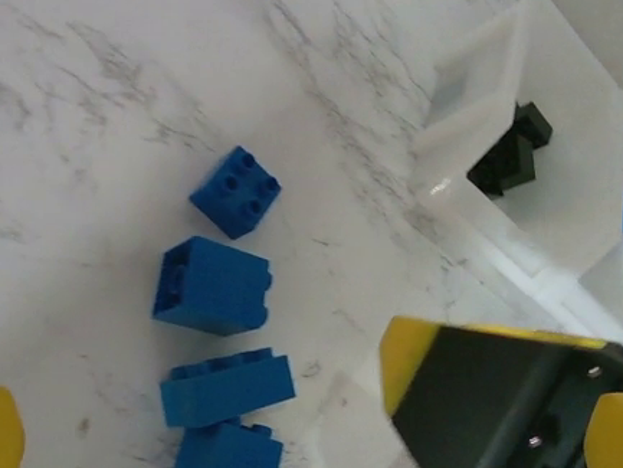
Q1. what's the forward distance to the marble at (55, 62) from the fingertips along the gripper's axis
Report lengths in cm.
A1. 18.6cm

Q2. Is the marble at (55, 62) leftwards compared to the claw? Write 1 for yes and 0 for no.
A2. 1

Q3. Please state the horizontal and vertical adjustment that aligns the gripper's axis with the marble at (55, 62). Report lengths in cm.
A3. 11.2cm left, 2.0cm up

